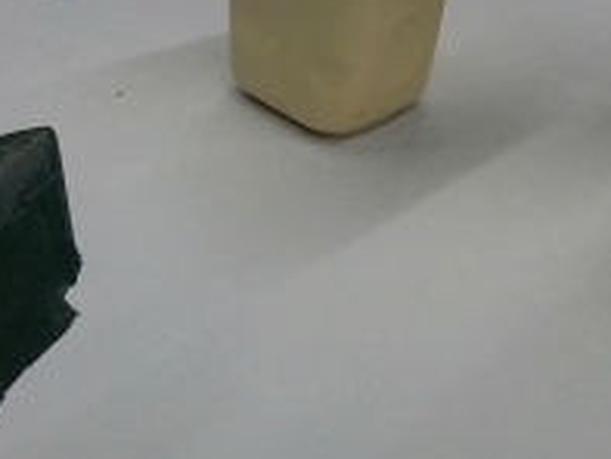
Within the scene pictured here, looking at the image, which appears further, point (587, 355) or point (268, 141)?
point (268, 141)

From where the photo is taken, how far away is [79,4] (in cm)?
41.6

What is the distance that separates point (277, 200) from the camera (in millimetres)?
278

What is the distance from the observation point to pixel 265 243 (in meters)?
0.258

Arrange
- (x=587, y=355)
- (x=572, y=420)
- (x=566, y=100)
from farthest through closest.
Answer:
(x=566, y=100) → (x=587, y=355) → (x=572, y=420)

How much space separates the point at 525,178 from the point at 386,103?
0.242 ft

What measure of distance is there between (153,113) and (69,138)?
1.61 inches

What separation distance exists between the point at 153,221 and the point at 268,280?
0.175 ft

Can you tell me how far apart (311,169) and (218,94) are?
78mm

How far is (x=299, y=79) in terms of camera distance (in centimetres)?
29.9

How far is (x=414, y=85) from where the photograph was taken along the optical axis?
0.326 metres

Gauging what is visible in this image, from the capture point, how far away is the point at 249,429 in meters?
0.196

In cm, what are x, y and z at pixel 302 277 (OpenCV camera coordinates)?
(-0.1, 1.7, 24.4)

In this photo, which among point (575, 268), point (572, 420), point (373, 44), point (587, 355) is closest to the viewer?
point (572, 420)

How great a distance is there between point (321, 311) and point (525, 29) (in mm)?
304

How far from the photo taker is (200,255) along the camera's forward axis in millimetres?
250

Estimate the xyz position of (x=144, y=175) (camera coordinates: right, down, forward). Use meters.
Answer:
(-0.067, -0.023, 0.285)

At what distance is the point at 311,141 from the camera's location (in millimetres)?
314

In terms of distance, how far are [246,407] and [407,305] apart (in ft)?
0.228

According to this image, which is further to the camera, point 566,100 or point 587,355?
point 566,100

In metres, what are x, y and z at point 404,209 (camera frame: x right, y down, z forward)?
(0.042, -0.009, 0.280)

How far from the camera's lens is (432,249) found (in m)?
0.262

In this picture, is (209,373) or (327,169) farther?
(327,169)
